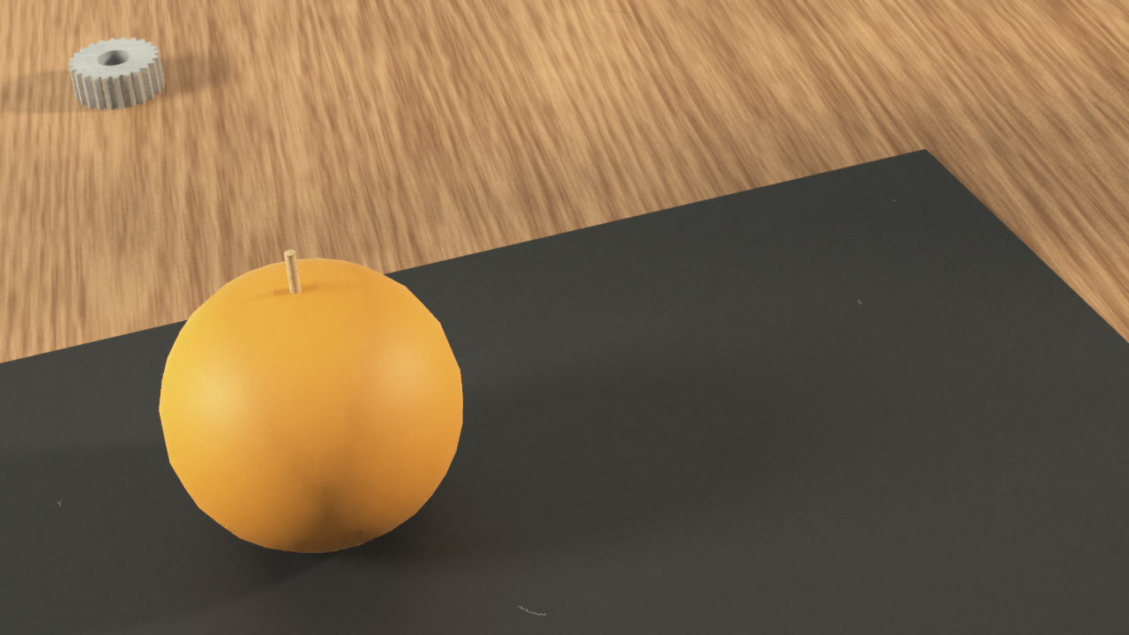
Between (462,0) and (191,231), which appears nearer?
(191,231)

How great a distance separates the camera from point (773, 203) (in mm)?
569

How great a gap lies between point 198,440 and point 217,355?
0.019m

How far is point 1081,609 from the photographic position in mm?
425

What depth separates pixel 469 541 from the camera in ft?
1.485

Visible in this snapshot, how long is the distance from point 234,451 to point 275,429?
11mm

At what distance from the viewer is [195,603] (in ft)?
1.442

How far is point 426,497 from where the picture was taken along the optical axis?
0.440 metres

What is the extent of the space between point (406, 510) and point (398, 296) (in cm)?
4.8

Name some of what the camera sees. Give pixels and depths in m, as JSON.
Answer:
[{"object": "gear", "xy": [116, 73], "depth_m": 0.633}]

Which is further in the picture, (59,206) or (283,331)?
(59,206)

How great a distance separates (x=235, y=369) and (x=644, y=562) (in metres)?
0.105

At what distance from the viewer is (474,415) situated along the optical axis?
0.492 metres

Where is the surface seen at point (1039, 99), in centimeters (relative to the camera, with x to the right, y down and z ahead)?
(15.3, -7.0, 61.5)

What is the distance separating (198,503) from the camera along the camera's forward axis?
0.435 m

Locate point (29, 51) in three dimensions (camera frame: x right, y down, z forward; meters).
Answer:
(-0.189, -0.094, 0.676)

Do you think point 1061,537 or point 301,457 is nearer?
point 301,457

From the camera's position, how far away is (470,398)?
1.634 feet
